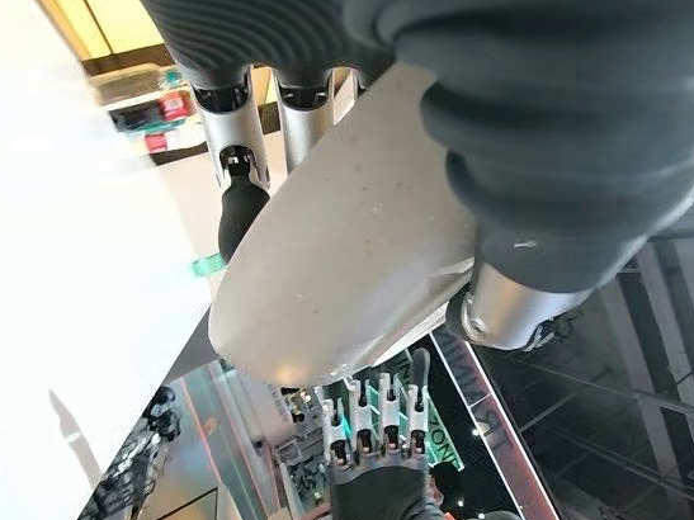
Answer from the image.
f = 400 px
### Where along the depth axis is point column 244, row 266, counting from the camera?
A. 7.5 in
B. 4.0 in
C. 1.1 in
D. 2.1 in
B

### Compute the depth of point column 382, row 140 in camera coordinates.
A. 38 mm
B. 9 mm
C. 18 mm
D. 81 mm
D

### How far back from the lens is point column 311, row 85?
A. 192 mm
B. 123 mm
B

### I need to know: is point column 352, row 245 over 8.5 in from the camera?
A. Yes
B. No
B

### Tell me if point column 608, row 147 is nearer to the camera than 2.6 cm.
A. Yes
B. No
B

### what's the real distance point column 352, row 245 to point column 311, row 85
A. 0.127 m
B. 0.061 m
B

